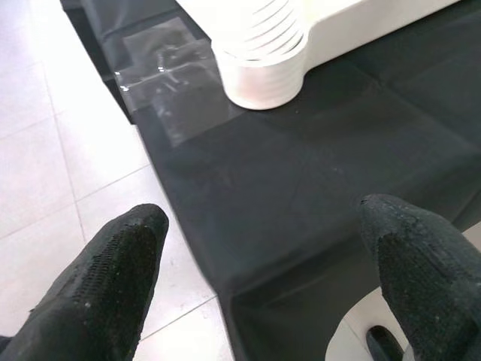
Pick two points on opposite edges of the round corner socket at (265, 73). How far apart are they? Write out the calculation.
Physical size ≈ 6.3 cm
Edge pixels: (221, 76), (306, 71)
Size in pixels = sqrt((306 - 221)^2 + (76 - 71)^2) = 85 px
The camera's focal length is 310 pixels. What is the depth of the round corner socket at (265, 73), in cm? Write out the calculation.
Depth = focal length * physical size / size in pixels = 310 * 6.3 / 85 = 23.0 cm
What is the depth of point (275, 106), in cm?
23.1
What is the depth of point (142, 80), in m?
0.274
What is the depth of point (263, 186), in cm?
19.7
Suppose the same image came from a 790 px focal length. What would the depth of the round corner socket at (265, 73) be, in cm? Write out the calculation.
Depth = focal length * physical size / size in pixels = 790 * 6.3 / 85 = 58.6 cm
